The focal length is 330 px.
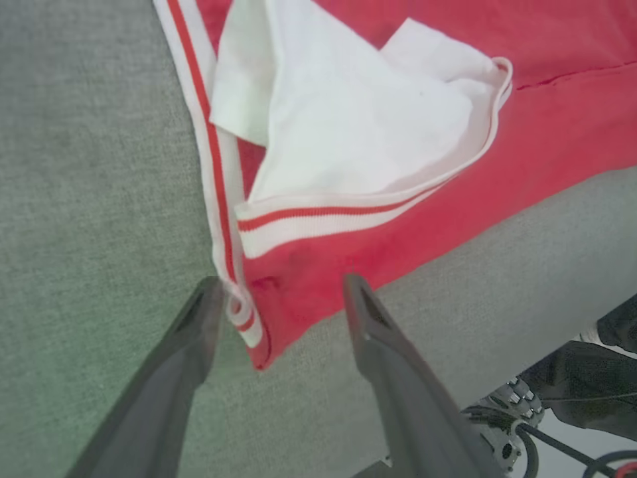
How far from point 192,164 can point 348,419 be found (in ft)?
0.440

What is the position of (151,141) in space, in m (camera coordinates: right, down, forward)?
(-0.058, -0.034, 0.109)

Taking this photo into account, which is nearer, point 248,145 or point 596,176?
point 248,145

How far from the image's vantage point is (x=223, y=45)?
4.10 inches

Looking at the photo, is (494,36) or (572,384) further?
(572,384)

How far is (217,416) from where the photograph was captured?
12.3cm

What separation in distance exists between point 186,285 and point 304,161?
0.062m

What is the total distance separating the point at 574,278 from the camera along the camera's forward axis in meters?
0.244

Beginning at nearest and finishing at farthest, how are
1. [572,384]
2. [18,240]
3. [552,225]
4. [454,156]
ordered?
[18,240] < [454,156] < [552,225] < [572,384]

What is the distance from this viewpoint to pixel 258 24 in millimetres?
97

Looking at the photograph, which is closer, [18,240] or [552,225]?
[18,240]

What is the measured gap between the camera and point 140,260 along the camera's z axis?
0.353 feet

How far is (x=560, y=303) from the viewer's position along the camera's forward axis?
23.6cm

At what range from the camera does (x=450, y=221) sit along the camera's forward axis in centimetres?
16.9

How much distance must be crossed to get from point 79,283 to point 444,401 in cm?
11.1

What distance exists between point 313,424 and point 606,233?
27.7 cm

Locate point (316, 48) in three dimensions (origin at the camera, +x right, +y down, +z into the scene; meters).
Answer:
(-0.001, -0.059, 0.102)

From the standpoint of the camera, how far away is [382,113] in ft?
0.390

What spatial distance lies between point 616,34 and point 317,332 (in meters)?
0.301

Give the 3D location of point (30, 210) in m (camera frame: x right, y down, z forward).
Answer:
(-0.090, -0.009, 0.092)

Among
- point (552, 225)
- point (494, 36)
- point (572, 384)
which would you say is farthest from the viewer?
point (572, 384)

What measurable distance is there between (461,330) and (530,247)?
0.075 m

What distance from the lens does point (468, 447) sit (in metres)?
0.055
